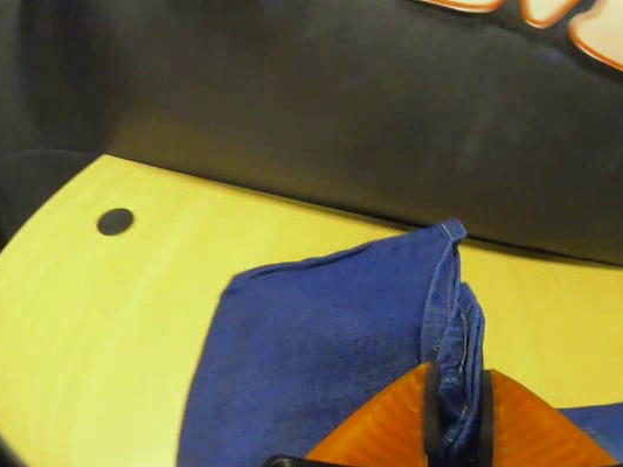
<question>Quick one: the spot at <242, 175> or the spot at <268, 61>, which is farther out from the camera?</question>
<answer>the spot at <242, 175></answer>
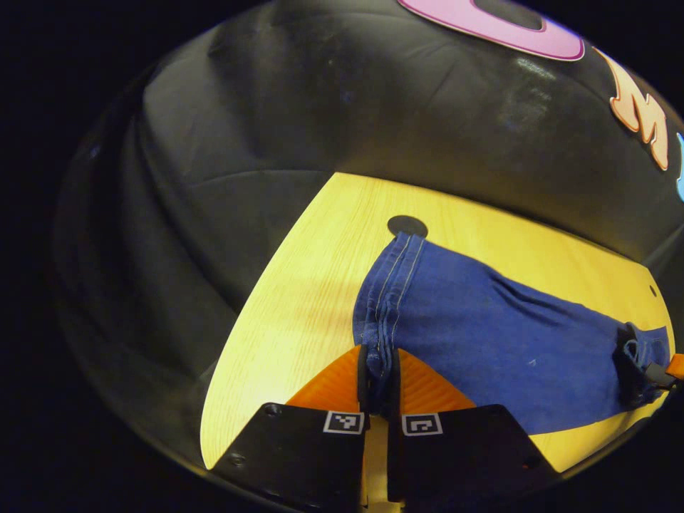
<question>Quick one: the jeans at pixel <499, 342> or the spot at <552, 173>, which is farther out from the camera?</question>
<answer>the spot at <552, 173></answer>
